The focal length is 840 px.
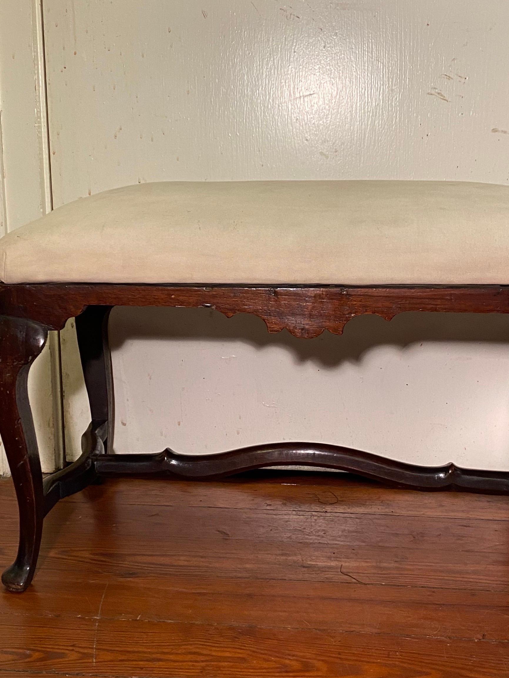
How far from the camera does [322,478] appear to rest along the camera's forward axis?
1601 mm

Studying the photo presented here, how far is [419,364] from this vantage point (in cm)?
154

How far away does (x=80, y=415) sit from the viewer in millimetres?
1640

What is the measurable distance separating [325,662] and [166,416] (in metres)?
0.73

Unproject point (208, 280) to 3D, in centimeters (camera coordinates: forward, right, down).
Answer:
(103, -6, -7)

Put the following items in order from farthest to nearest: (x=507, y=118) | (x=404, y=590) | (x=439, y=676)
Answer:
(x=507, y=118), (x=404, y=590), (x=439, y=676)

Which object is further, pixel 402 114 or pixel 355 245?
pixel 402 114

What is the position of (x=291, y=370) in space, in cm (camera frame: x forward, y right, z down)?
(157, 7, 6)

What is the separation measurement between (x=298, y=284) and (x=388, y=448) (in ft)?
2.10

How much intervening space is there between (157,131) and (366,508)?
763mm

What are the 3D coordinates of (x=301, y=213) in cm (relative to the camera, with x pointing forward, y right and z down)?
(103, 6, -15)

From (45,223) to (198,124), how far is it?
515mm

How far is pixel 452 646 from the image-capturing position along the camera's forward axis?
3.33 feet

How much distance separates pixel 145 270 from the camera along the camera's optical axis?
3.39ft

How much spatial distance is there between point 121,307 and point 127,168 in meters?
0.26

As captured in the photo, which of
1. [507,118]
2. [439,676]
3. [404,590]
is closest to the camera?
[439,676]

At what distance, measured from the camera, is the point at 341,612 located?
1.10 metres

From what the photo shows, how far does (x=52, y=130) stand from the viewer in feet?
5.07

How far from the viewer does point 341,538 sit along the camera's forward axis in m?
1.33

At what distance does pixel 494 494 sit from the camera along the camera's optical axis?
4.86 ft

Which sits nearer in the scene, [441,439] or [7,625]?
[7,625]

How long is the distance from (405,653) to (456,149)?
87cm

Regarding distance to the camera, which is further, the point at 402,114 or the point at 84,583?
the point at 402,114
